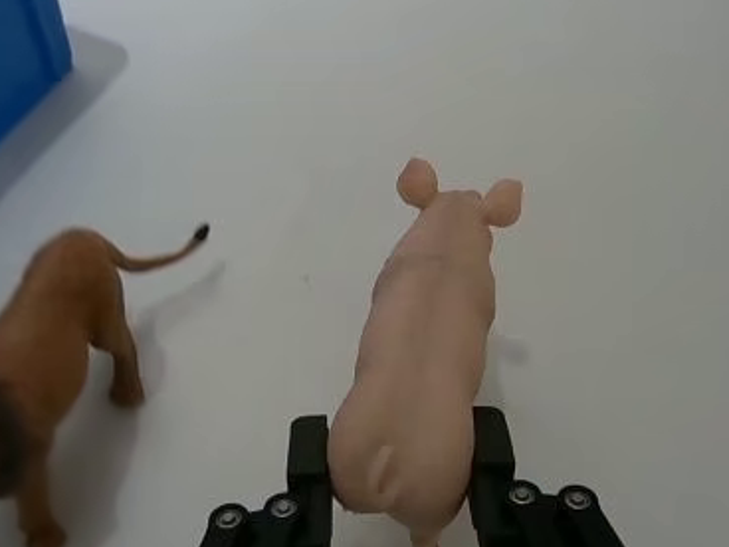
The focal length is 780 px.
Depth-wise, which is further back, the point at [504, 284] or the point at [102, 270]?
The point at [504, 284], it's more distant.
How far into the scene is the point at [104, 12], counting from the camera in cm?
The camera is 33.7 centimeters from the point at [104, 12].
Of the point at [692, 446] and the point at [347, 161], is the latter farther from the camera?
yes
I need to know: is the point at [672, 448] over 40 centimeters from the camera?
no
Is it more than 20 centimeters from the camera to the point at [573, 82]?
yes
